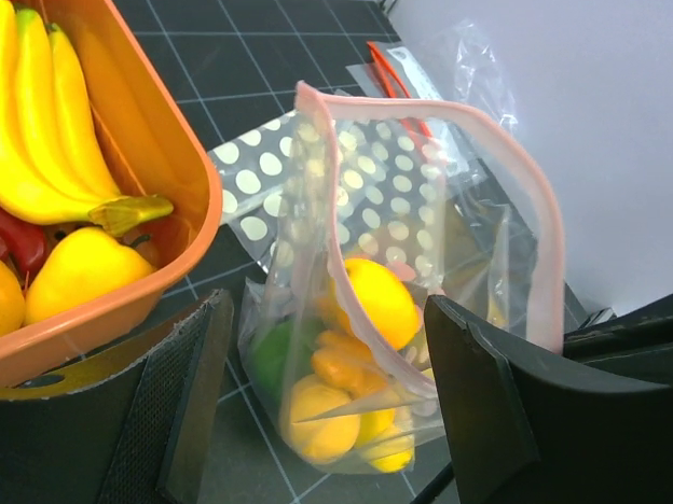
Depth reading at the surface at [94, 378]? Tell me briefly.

The surface at [94, 378] sits about 7.5 cm away.

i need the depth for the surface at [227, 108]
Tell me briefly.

Its depth is about 52.2 cm.

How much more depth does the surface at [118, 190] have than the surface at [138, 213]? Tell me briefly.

By about 6.9 cm.

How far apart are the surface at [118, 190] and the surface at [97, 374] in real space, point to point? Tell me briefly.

32.0 cm or so.

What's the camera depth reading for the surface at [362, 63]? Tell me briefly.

Maybe 70.1 cm.

